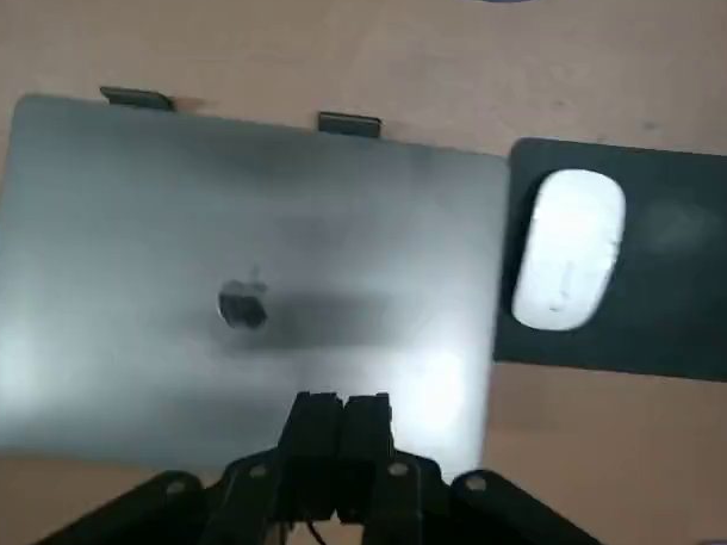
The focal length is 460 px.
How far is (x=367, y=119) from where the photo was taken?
0.280m

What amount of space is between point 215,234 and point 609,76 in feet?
0.872

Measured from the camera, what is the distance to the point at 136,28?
294mm

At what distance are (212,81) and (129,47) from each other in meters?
0.057

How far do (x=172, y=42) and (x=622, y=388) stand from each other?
15.90 inches

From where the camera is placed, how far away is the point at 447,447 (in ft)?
0.895

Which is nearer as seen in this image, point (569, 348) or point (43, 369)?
point (43, 369)

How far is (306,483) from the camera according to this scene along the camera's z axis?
114 millimetres

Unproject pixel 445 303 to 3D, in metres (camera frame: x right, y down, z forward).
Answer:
(0.049, 0.019, 0.277)

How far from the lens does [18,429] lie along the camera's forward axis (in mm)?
274

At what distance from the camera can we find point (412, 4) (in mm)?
283

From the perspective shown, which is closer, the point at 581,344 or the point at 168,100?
the point at 168,100

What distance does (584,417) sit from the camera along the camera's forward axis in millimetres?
359

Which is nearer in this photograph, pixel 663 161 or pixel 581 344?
pixel 663 161

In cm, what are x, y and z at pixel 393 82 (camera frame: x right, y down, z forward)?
(2.0, -12.2, 29.6)

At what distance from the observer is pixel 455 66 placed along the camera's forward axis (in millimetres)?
292

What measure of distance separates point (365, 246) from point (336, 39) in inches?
5.24

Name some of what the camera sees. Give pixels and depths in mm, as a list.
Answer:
- laptop (225, 258): 276 mm
